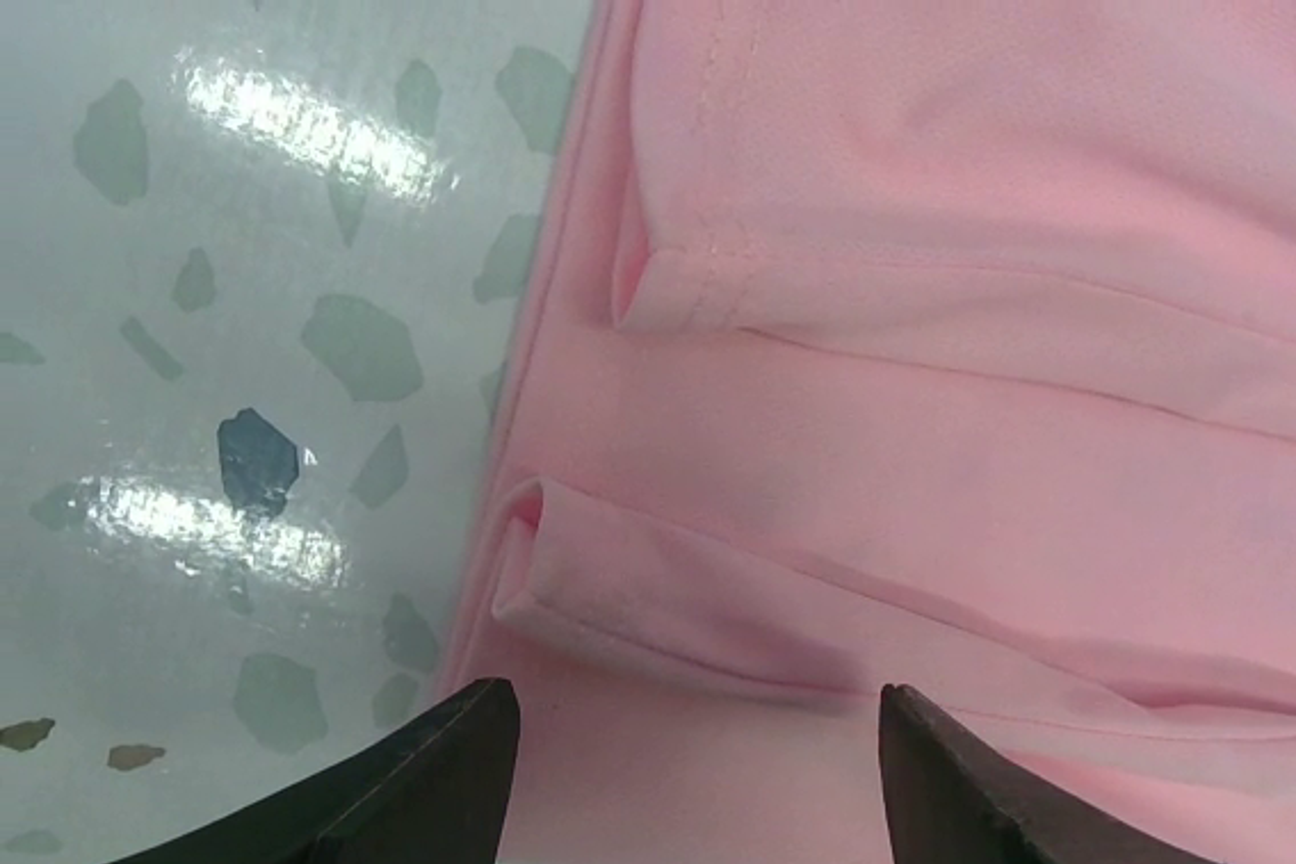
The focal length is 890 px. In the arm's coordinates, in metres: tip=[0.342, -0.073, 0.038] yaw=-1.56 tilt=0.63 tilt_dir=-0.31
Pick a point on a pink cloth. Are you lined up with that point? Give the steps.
Pink cloth: pixel (986, 354)
Where the gripper would land if it went straight down: (677, 664)
Offset right in the image ≈ 0.064 m
Offset up in the image ≈ 0.056 m
Image right, in the arm's axes = (cos(yaw), sin(yaw)) = (cos(-1.56), sin(-1.56)) = (0.011, -1.000)
Image up, in the arm's axes = (-sin(yaw), cos(yaw)) = (1.000, 0.011)
Move = offset right · image right + offset up · image up = 0.064 · (0.011, -1.000) + 0.056 · (1.000, 0.011) = (0.057, -0.063) m
Target = tip + move = (0.342, -0.073) + (0.057, -0.063) = (0.399, -0.136) m
Distance to move = √(0.057² + (-0.063)²) = 0.085 m
Lined up (within 0.02 m)? 0.085 ≥ 0.02, so no
